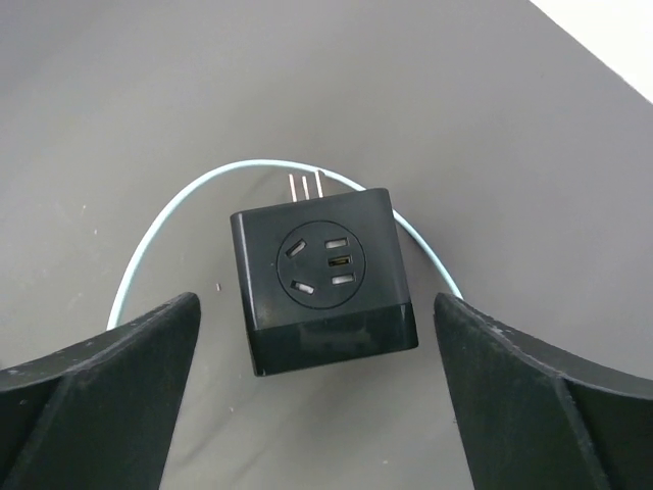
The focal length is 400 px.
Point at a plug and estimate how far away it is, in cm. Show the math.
Position in the image: (321, 281)
Endpoints: (239, 283), (400, 253)
Apparent span = √((400 − 239)² + (283 − 253)²) = 164 px
Physical span ≈ 5.7 cm
Depth = focal length × physical span / apparent span = 400 × 5.7 / 164 = 13.9 cm
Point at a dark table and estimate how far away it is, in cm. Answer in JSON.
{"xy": [134, 92], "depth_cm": 21.1}
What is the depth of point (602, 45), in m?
0.22
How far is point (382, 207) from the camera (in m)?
0.14
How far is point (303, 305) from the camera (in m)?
0.14
